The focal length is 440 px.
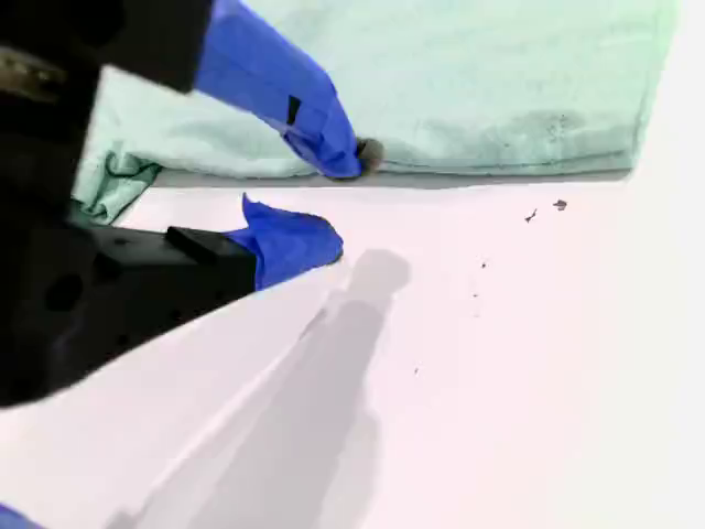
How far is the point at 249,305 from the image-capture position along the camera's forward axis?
15.6 cm

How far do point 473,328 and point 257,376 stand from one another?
6.9 centimetres

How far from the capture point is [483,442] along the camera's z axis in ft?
0.34

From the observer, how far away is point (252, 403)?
0.13 metres

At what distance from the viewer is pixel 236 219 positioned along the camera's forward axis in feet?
0.60

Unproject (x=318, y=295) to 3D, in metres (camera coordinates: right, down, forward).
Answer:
(-0.013, 0.009, 0.148)

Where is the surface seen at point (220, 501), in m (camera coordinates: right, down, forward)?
(-0.038, 0.064, 0.120)

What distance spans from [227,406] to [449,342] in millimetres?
73

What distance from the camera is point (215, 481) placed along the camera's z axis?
0.12 meters

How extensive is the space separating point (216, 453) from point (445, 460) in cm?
6.9

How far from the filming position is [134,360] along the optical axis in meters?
0.16

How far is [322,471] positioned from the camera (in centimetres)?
11.3

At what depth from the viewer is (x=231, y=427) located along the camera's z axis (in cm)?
13.2

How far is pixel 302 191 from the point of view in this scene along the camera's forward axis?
0.18 metres

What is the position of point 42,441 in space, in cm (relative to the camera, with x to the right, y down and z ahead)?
(-11.6, 6.3, 15.9)
